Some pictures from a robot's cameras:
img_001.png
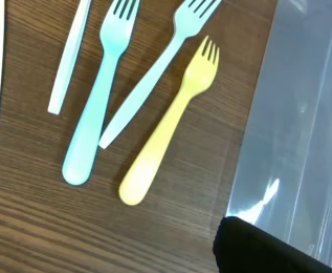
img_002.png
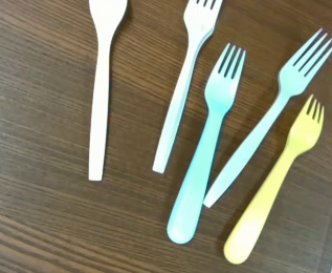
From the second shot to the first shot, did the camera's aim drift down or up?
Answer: down
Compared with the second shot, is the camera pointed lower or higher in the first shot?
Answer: lower
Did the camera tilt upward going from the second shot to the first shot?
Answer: no
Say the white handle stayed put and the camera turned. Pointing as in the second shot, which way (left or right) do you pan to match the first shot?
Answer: right
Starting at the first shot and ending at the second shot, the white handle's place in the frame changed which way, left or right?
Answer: right
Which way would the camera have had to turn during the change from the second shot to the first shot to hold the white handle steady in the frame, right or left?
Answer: left
